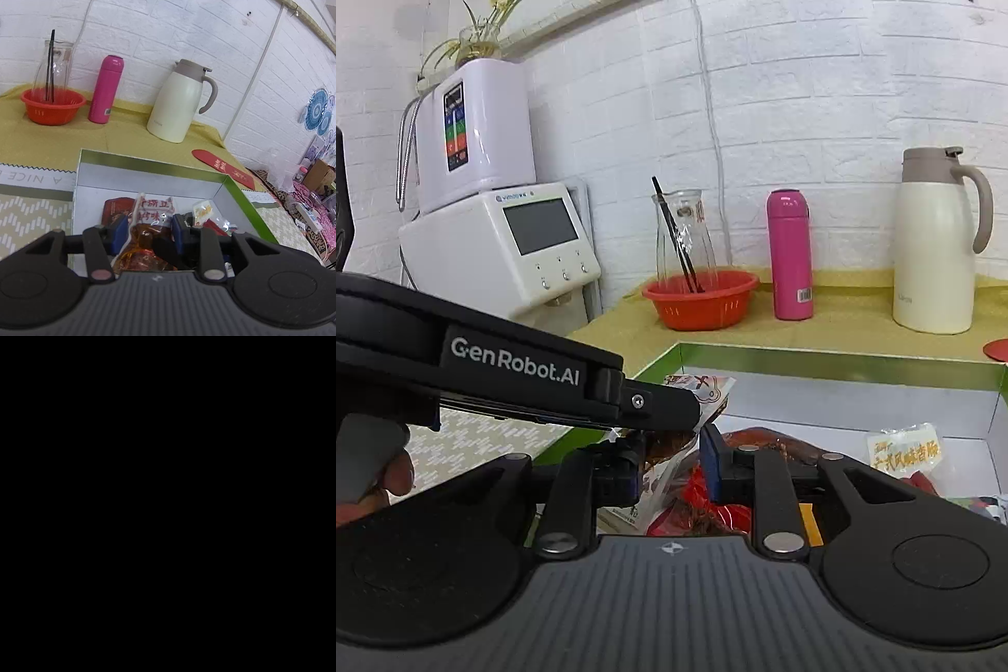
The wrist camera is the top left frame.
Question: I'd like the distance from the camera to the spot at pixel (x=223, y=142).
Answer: It's 84.1cm away.

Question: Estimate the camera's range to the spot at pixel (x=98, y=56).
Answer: 48.6cm, roughly.

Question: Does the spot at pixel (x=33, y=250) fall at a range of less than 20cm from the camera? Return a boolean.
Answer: True

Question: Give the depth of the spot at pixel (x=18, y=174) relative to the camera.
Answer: It's roughly 24.2cm from the lens.

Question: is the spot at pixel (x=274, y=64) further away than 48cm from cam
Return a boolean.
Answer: True

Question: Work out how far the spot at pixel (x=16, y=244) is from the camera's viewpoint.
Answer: Depth: 15.8cm.

